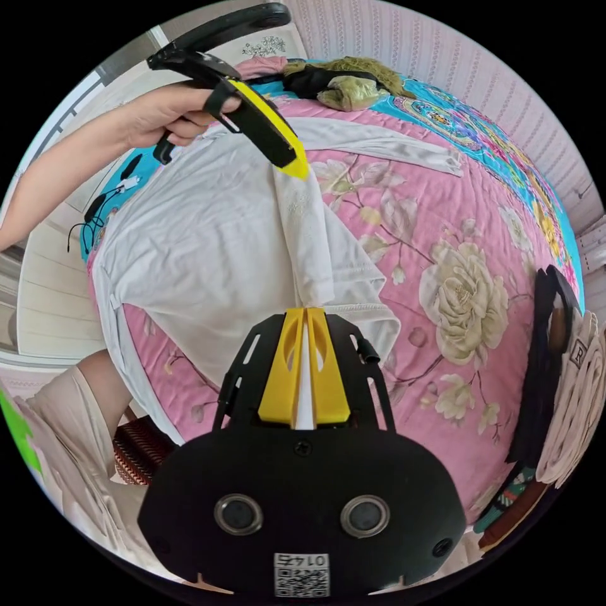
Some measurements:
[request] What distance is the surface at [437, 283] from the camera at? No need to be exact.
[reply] about 191 millimeters
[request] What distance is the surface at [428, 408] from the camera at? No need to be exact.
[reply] about 162 millimeters
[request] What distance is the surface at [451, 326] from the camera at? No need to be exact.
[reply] about 176 millimeters
